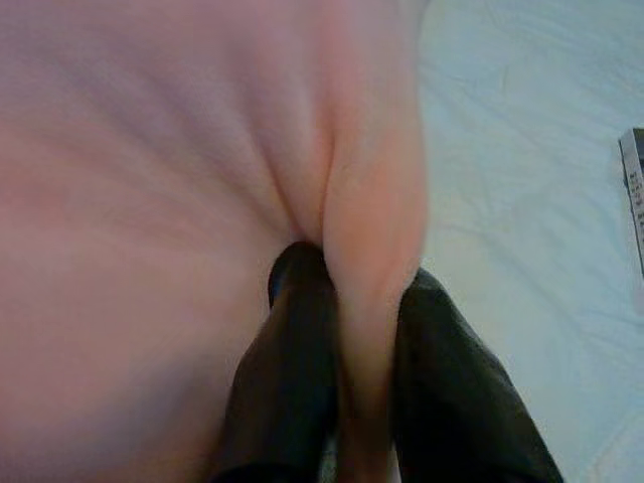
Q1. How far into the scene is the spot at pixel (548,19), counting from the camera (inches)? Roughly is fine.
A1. 15 inches.

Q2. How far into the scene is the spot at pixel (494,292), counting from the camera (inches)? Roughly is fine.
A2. 8 inches.

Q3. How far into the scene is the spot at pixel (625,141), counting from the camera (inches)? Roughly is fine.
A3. 11 inches.

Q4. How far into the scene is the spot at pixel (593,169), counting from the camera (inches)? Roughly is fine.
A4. 10 inches.

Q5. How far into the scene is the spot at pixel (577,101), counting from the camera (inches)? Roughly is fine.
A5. 12 inches.

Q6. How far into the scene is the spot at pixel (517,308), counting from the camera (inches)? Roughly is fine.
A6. 8 inches.

